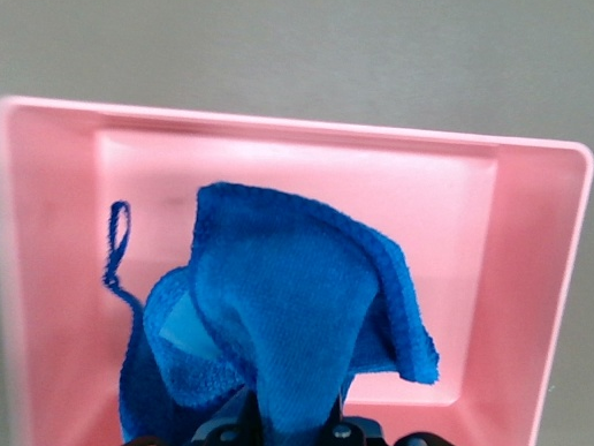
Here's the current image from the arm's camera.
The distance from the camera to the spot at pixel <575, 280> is 14 inches.
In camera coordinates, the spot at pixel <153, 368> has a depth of 8 inches.
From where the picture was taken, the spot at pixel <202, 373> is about 7 inches away.
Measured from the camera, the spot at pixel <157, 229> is 14 inches away.
